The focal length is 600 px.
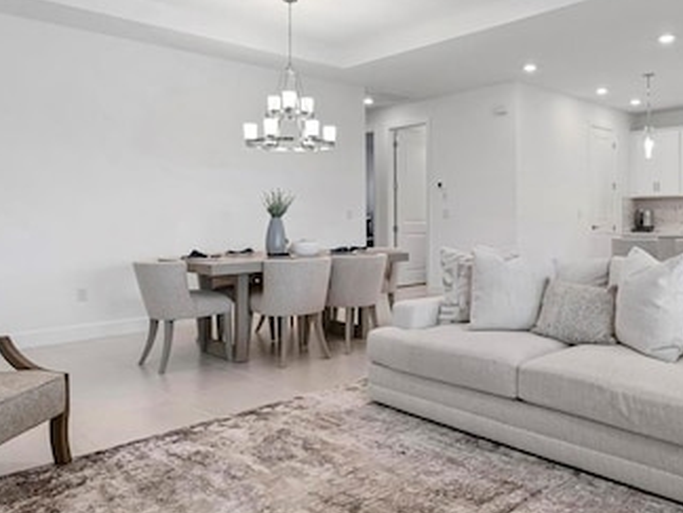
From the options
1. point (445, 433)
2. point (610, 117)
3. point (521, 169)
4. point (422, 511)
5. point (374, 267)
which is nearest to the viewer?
point (422, 511)

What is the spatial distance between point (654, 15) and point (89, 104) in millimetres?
4953

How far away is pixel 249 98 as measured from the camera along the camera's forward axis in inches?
261

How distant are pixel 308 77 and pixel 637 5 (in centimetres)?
384

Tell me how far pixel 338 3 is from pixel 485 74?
231 centimetres

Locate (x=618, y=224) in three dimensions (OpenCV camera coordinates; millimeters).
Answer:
(4316, -486, 8699)

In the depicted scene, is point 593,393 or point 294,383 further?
point 294,383

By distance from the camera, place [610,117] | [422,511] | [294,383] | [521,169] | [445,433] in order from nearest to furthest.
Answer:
1. [422,511]
2. [445,433]
3. [294,383]
4. [521,169]
5. [610,117]

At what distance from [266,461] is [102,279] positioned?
3.66 m

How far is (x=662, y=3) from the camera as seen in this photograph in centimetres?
412

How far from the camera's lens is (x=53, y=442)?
113 inches

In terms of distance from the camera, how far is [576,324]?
9.30ft

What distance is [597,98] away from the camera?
25.7 feet

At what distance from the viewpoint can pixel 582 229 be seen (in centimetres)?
797

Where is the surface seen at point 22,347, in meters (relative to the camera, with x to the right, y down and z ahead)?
(-2.54, 0.71, 5.50)

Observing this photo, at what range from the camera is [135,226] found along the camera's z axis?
6054mm

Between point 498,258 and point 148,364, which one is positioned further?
point 148,364

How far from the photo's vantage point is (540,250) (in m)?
7.38

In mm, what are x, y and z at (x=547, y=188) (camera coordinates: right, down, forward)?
(2691, -878, 7412)

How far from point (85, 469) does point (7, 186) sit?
3.38 metres

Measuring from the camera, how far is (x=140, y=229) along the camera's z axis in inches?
239

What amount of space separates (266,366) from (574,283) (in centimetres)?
234

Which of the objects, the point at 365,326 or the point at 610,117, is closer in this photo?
the point at 365,326
